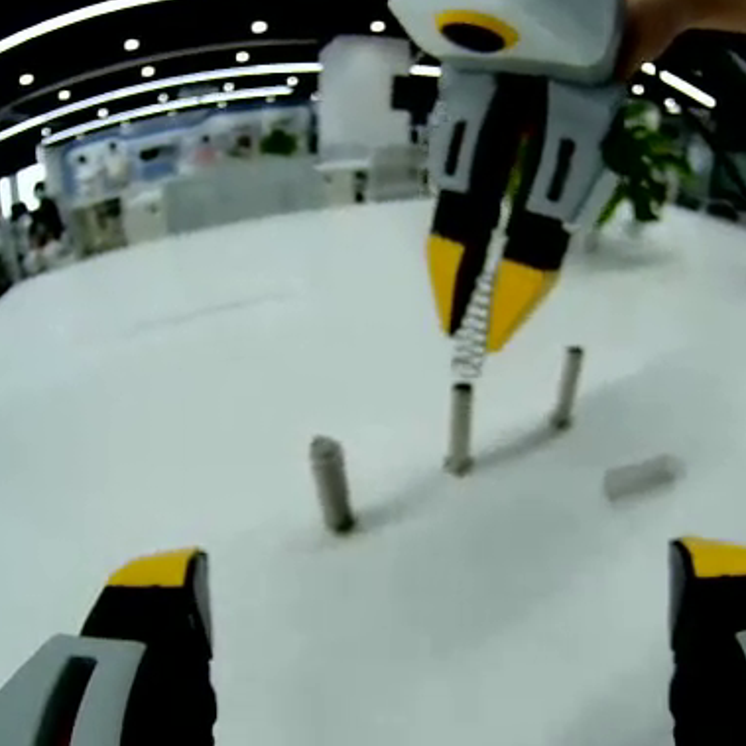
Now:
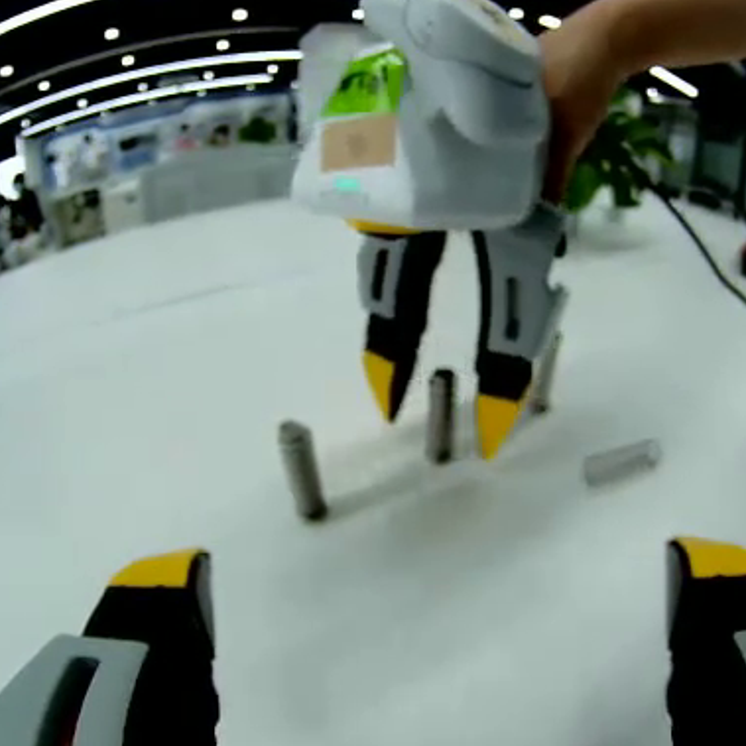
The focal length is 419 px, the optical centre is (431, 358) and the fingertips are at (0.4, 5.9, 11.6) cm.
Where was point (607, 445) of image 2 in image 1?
[627, 460]
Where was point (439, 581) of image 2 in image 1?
[459, 592]
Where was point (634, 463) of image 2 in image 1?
[654, 478]
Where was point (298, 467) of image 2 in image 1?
[327, 481]
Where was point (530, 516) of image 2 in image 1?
[549, 530]
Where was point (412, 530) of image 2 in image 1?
[432, 542]
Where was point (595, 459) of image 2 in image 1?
[615, 473]
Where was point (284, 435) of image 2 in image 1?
[315, 452]
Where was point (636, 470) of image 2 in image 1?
[656, 484]
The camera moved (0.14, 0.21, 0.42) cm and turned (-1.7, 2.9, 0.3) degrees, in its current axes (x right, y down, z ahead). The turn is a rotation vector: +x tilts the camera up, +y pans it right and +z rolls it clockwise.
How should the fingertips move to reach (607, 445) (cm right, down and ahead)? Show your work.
Same point in image 1: (627, 460)
Lens distortion: too large to triangulate
Depth by eye ≈ 24.8 cm
Right of the camera ≈ 11.2 cm
Down from the camera ≈ 5.6 cm
From the fingertips = (right, down, depth) − fingertips = (11.2, 5.6, 24.8) − (0.4, 5.9, 11.6) = (10.8, -0.3, 13.2) cm
If I closed now, would that point be between the fingertips? no
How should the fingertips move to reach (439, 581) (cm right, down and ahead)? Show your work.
Same point in image 1: (459, 592)
Lens distortion: too large to triangulate
Depth by eye ≈ 17.0 cm
Right of the camera ≈ 0.4 cm
Down from the camera ≈ 10.1 cm
From the fingertips = (right, down, depth) − fingertips = (0.4, 10.1, 17.0) − (0.4, 5.9, 11.6) = (0.0, 4.2, 5.4) cm
If I closed now, would that point be between the fingertips? no
